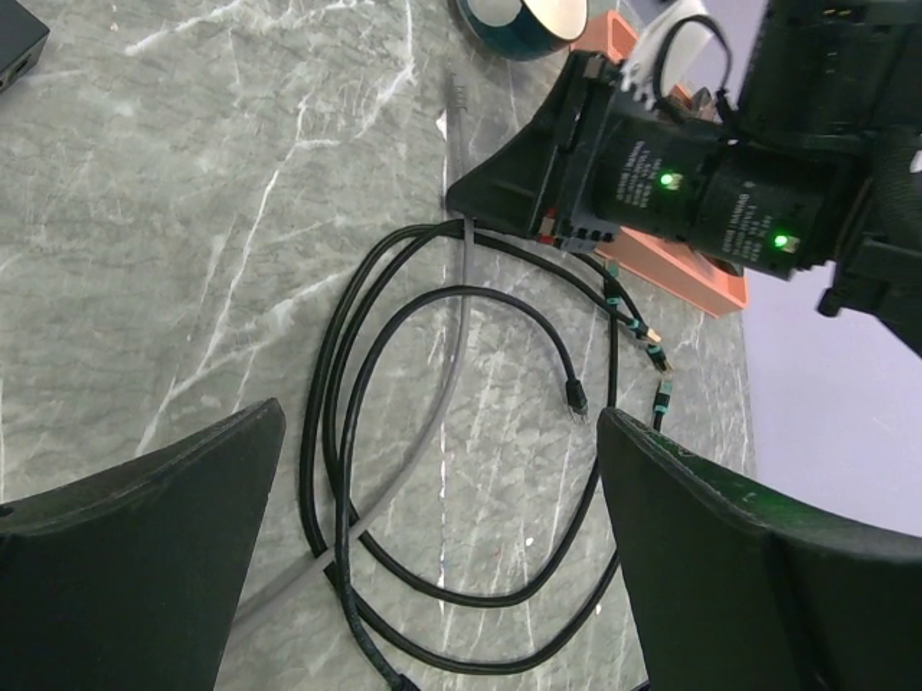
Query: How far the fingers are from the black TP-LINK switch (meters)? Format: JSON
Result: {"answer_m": 0.200}
